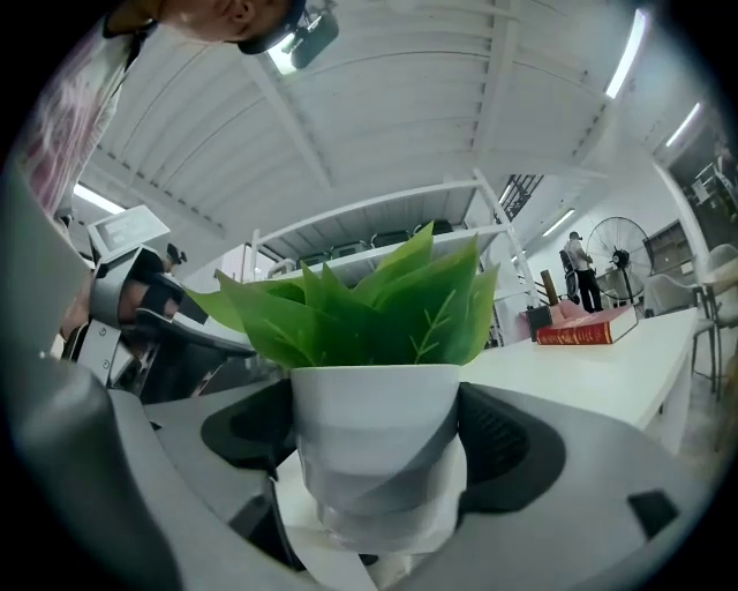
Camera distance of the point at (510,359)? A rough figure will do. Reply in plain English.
From where the picture was taken, the point at (510,359) is about 0.4m away.

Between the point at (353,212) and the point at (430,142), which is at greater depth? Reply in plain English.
Between the point at (353,212) and the point at (430,142), the one lying at greater depth is the point at (430,142).

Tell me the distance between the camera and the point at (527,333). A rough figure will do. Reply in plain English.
The range from the camera to the point at (527,333) is 1.2m.

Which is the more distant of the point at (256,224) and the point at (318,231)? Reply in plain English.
For the point at (256,224) versus the point at (318,231), the deeper object is the point at (256,224).

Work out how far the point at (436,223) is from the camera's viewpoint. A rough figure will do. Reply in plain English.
The camera is separated from the point at (436,223) by 1.2m.

